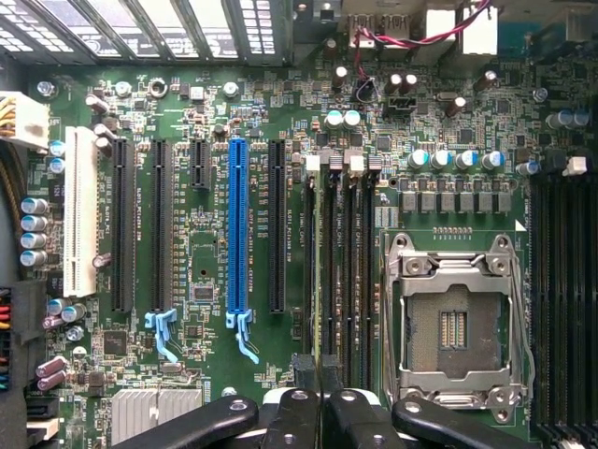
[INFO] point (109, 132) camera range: 19.3cm.
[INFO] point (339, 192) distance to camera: 19.9cm.
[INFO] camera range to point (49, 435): 19.2cm.
